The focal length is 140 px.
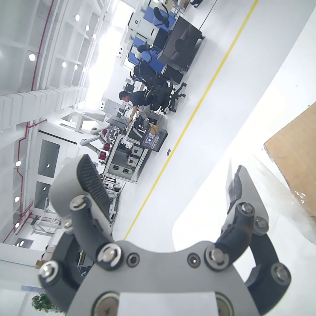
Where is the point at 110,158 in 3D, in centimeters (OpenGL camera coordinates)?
(-117.6, -2.7, -360.8)

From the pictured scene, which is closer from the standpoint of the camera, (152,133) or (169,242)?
(169,242)

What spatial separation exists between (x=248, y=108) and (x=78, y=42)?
8.532 metres

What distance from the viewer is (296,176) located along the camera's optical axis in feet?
0.514

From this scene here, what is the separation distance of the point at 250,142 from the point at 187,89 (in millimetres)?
2804

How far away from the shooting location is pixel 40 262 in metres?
4.772

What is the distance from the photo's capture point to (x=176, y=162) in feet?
7.161

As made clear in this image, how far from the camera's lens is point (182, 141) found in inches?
87.93

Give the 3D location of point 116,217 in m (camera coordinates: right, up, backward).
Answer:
(-1.398, -1.974, -4.755)

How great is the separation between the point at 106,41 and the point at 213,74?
7.303 m

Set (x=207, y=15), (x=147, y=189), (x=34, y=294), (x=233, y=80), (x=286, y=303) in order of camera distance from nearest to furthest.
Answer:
(x=286, y=303) → (x=233, y=80) → (x=147, y=189) → (x=207, y=15) → (x=34, y=294)

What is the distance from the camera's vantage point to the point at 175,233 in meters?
0.611

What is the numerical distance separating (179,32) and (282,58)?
268.2 centimetres

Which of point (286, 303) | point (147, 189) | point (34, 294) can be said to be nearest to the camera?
point (286, 303)

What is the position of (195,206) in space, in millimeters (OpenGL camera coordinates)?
(147, -188, -545)

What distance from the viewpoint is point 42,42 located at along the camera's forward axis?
5.120 metres

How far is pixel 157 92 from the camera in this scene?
9.407 ft

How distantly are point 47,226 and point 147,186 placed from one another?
165.55 inches

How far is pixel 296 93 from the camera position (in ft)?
1.075

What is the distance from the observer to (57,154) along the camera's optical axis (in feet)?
25.813

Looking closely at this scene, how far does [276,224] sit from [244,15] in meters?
2.826

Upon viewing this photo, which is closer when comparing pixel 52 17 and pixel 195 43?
pixel 195 43

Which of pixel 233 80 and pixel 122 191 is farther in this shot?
pixel 122 191
